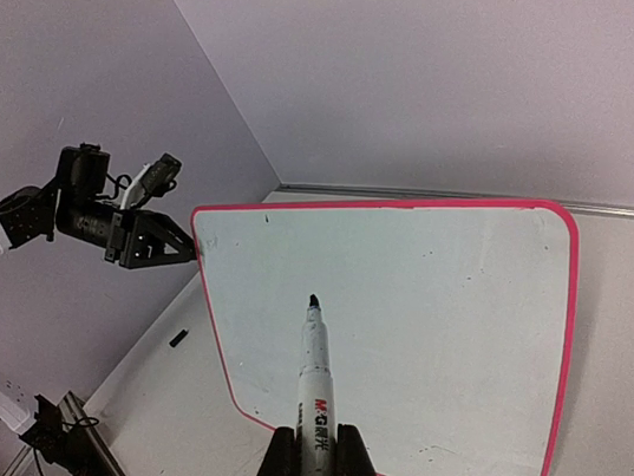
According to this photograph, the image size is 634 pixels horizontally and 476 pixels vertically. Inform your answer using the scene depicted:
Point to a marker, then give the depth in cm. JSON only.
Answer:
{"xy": [313, 365], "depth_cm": 11.3}

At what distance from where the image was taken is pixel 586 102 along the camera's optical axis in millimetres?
467

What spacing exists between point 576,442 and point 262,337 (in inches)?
14.66

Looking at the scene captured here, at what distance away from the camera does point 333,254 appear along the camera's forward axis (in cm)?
36.1

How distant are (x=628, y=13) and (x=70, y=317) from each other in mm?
1070

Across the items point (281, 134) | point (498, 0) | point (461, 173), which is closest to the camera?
point (498, 0)

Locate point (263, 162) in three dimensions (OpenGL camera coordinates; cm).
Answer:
(-14.1, 20.1, -106.7)

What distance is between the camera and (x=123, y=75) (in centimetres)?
76.1

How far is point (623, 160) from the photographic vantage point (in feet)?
1.576

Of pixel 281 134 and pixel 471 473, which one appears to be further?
pixel 281 134

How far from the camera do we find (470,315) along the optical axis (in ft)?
0.940

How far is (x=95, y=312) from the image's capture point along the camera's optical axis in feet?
2.531

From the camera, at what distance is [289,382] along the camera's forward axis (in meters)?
0.446

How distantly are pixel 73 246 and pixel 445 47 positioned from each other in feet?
2.542

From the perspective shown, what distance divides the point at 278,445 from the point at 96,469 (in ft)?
2.320

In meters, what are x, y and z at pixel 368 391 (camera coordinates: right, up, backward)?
(0.051, -0.150, -0.376)

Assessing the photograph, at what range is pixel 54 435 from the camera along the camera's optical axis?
0.518 m

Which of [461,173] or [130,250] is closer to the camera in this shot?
[130,250]
